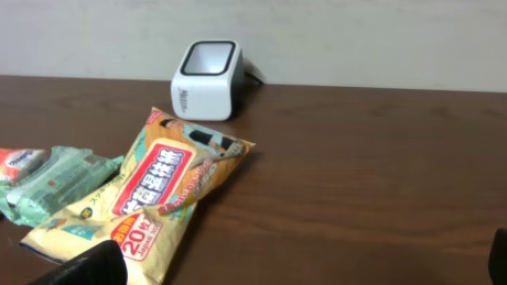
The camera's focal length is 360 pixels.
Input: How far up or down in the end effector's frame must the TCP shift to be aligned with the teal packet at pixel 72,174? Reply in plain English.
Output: The up/down move of the end effector in its own frame that lines it up with the teal packet at pixel 72,174 is 11.4 cm down.
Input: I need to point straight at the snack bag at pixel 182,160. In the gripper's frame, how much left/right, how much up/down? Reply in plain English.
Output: The alignment correction needed for the snack bag at pixel 182,160 in the gripper frame is 11.4 cm left and 9.0 cm down.
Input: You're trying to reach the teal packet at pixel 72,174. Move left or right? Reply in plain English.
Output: In the photo, the teal packet at pixel 72,174 is found to the left of the gripper.
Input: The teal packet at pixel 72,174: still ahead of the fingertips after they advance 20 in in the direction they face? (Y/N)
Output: N.
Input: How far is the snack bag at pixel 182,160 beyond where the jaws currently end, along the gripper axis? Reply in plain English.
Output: Depth-wise, along the approach, the snack bag at pixel 182,160 lies in front of the fingers by 23.0 cm.
